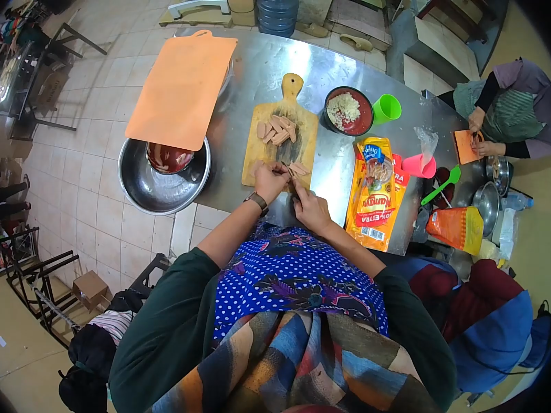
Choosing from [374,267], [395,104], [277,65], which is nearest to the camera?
[374,267]

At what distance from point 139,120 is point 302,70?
0.502m

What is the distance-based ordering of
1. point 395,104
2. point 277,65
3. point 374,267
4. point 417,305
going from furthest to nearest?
1. point 277,65
2. point 395,104
3. point 374,267
4. point 417,305

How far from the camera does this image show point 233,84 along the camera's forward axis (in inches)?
21.96

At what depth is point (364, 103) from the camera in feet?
1.696

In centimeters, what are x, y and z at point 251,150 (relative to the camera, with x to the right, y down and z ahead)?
(-6.5, -15.2, 55.6)

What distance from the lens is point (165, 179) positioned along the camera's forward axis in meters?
0.548

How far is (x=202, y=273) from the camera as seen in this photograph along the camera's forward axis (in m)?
0.323

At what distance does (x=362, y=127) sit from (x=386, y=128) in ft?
0.366

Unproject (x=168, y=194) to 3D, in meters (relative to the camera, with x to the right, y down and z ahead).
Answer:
(-0.303, -0.035, 0.546)

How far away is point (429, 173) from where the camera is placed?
1.637 feet

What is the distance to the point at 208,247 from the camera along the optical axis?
0.368 meters

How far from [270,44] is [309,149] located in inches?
14.98

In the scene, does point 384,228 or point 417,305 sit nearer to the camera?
point 417,305

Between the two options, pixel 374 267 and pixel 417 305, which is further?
pixel 374 267

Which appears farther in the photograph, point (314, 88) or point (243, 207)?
point (314, 88)

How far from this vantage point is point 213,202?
58.5cm

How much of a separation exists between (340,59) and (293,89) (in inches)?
8.83

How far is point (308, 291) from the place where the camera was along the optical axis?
21.7 centimetres

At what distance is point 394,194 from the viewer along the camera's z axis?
23.21 inches

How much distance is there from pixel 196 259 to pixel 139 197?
0.305 m

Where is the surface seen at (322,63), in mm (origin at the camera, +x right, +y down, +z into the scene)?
(156, -457, 551)

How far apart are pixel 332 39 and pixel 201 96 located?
141.8cm
